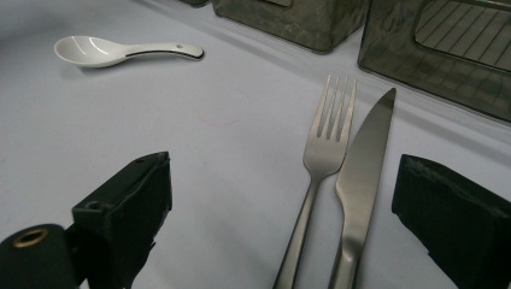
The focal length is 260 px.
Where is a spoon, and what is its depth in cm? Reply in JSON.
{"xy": [119, 51], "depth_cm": 24.2}
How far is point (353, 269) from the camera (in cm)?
11.4
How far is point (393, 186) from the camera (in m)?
0.138
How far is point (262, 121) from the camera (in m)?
0.180
